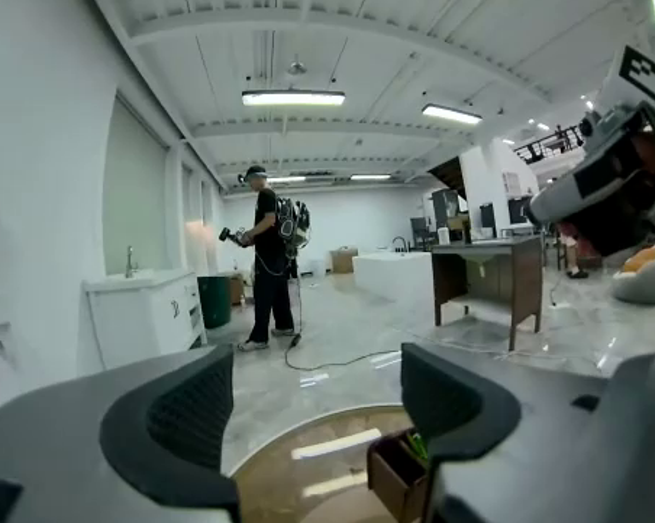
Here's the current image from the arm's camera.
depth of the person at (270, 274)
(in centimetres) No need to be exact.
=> That's 198 cm.
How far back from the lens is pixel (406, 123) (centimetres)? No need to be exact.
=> 364 cm.
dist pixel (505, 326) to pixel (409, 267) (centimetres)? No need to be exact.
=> Somewhere around 146 cm.
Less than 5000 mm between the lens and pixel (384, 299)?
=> Yes.
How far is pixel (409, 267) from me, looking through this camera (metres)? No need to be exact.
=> I'd estimate 2.94 m.
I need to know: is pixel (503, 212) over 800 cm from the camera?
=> No.
